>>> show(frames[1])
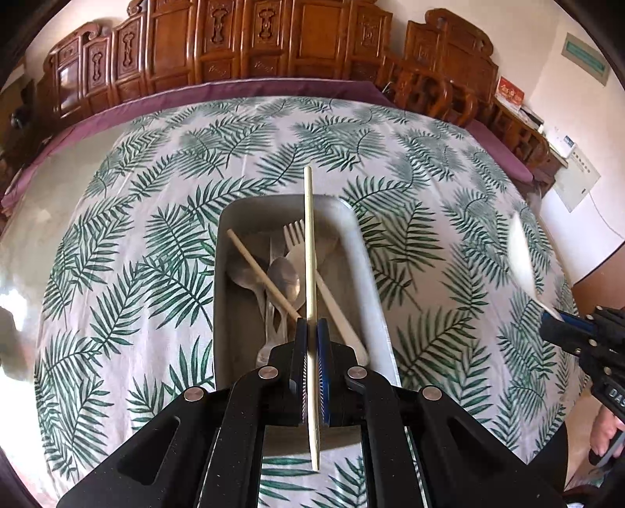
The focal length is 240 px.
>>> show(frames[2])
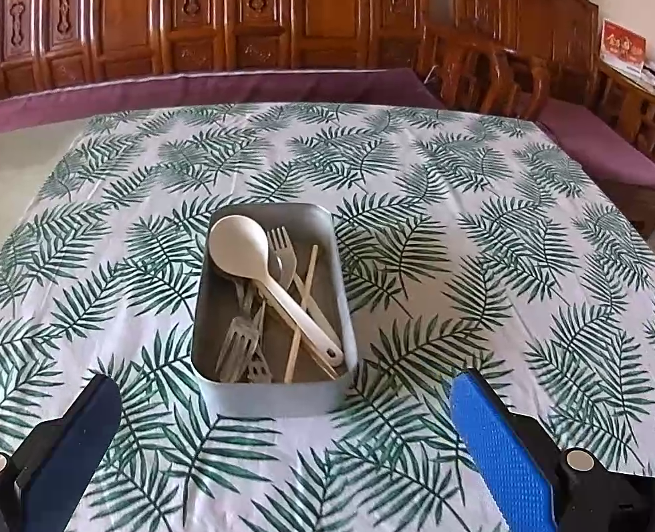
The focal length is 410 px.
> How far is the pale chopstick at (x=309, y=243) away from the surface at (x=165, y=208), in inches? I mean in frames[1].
8.9
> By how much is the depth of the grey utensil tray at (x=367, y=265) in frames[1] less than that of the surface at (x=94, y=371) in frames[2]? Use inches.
4.8
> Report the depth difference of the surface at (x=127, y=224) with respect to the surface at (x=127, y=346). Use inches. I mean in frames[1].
2.7
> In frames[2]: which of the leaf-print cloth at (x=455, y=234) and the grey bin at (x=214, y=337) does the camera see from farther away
leaf-print cloth
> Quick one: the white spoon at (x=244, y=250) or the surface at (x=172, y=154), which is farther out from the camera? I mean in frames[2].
surface at (x=172, y=154)
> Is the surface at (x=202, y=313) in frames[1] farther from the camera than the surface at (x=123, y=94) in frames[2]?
no
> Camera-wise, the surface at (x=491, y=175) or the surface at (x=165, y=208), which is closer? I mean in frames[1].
surface at (x=165, y=208)
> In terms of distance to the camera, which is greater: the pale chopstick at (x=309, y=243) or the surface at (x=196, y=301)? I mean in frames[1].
surface at (x=196, y=301)
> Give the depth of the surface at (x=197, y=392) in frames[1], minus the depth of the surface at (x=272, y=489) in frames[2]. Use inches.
-7.7
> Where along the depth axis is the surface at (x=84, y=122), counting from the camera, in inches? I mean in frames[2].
26.5
